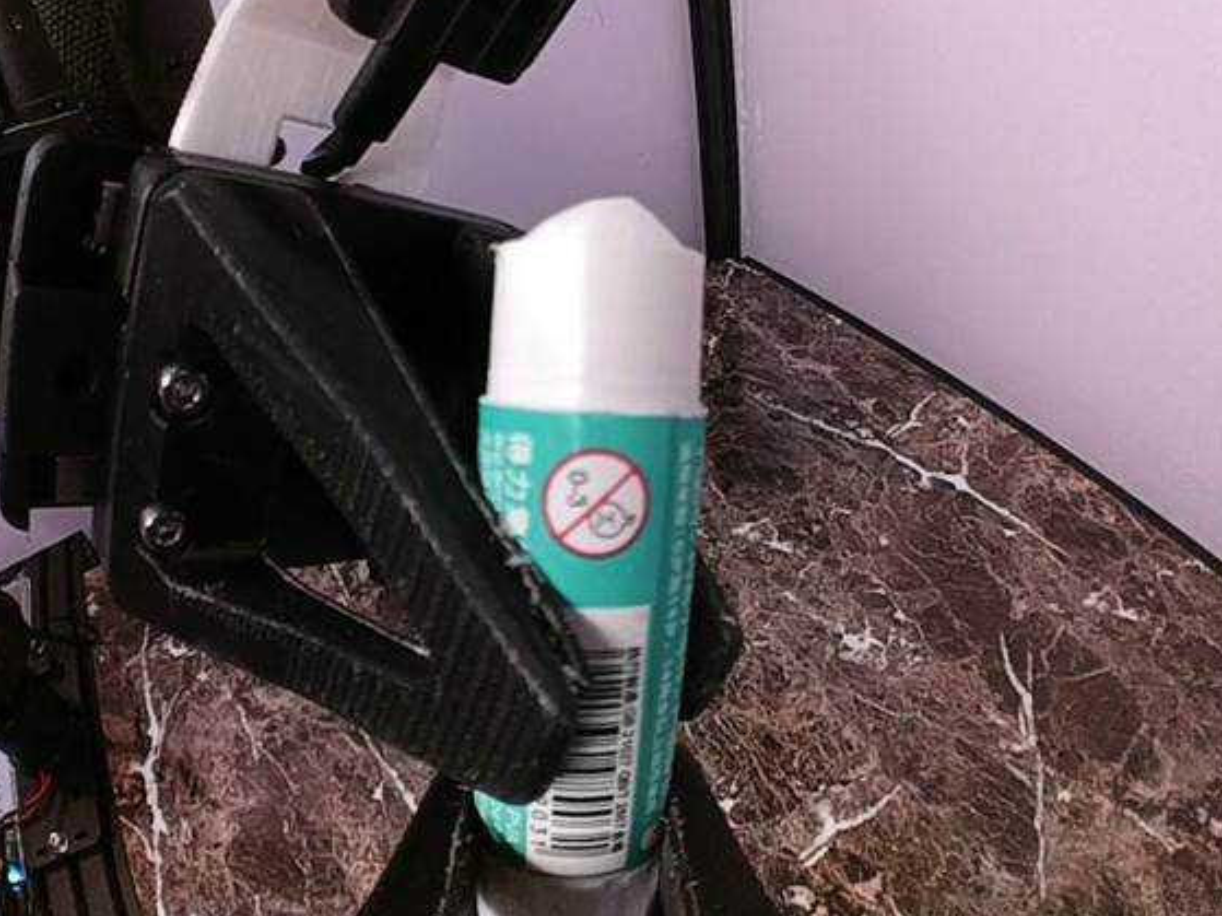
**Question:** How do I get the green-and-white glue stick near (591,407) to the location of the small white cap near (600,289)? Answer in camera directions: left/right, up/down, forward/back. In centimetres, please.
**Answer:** 0.1 cm to the right, 1.1 cm up, 0.0 cm forward

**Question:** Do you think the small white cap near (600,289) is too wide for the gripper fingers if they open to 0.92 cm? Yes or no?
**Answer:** yes

